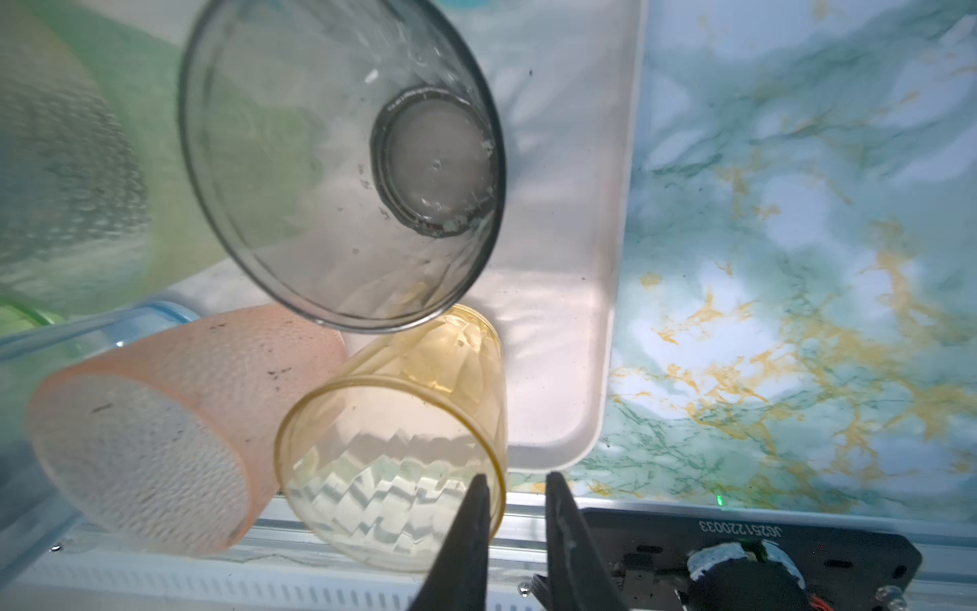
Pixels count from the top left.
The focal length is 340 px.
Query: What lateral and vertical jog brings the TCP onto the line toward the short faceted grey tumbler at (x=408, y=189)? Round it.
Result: I'd say 5 centimeters left and 6 centimeters up.
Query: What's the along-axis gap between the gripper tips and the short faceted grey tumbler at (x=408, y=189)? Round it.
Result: Approx. 9 centimeters.
